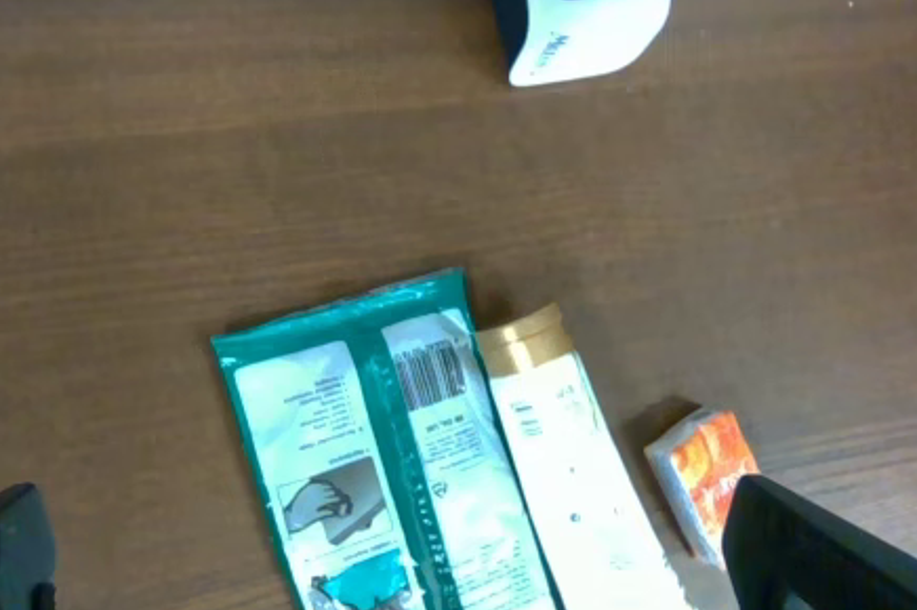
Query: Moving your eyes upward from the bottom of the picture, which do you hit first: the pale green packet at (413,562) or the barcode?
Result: the pale green packet
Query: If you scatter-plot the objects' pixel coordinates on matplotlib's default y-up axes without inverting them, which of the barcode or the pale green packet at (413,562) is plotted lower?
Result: the barcode
